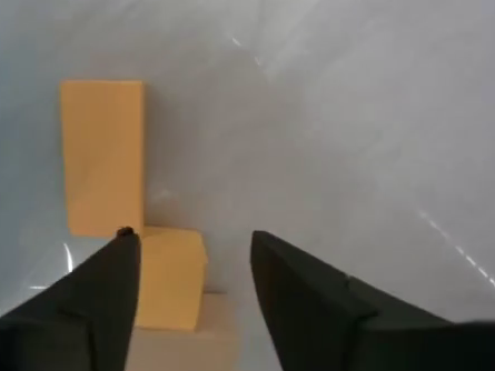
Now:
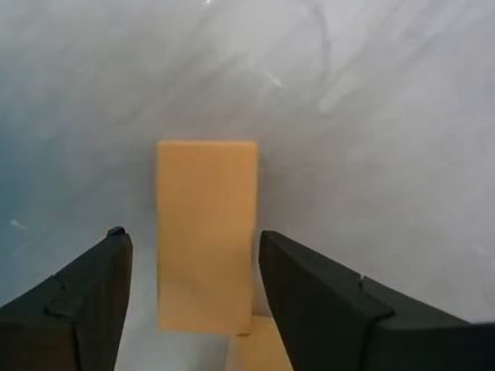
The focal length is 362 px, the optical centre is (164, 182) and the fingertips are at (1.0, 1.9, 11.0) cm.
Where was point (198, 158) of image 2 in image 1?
[93, 94]
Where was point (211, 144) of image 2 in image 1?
[107, 83]
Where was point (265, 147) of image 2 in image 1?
[157, 87]
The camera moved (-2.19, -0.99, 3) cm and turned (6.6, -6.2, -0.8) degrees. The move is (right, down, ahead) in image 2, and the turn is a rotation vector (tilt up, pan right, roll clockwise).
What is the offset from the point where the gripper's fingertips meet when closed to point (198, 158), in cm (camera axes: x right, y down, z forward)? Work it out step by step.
In image 1: (93, 94)
Lens distortion: small
Without the rotation = (93, 94) rotated by (-6.6, 6.2, 0.8) degrees = (135, 137)
Disparity in x = 135 - 198 = -63 px
Pixels from centre = 135 - 164 = -29 px
Depth = (focal length · move right - pixels from centre · move ahead) / disparity = (362 · (-2.19) - (-29) · 3) / (-63) = (-792.78 - (-87)) / (-63) = -705.78 / (-63) = 11.2 cm
Right of the camera = (x - centre x) · depth / focal length = (198 - 164) · 11.2 / 362 = 1.1 cm
Down from the camera = (y - centre y) · depth / focal length = (158 - 182) · 11.2 / 362 = -0.7 cm
Offset = (right, down, depth) - fingertips = (1.1, -0.7, 11.2) - (1.0, 1.9, 11.0) = (0.1, -2.6, 0.2) cm
Between the fingers? no
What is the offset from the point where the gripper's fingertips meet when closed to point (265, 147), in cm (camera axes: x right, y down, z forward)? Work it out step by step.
In image 1: (157, 87)
Lens distortion: small
Without the rotation = (157, 87) rotated by (-6.6, 6.2, 0.8) degrees = (197, 130)
Disparity in x = 197 - 265 = -68 px
Pixels from centre = 197 - 164 = 33 px
Depth = (focal length · move right - pixels from centre · move ahead) / disparity = (362 · (-2.19) - 33 · 3) / (-68) = (-792.78 - 99) / (-68) = -891.78 / (-68) = 13.1 cm
Right of the camera = (x - centre x) · depth / focal length = (265 - 164) · 13.1 / 362 = 3.7 cm
Down from the camera = (y - centre y) · depth / focal length = (147 - 182) · 13.1 / 362 = -1.3 cm
Offset = (right, down, depth) - fingertips = (3.7, -1.3, 13.1) - (1.0, 1.9, 11.0) = (2.7, -3.2, 2.1) cm
Between the fingers? no
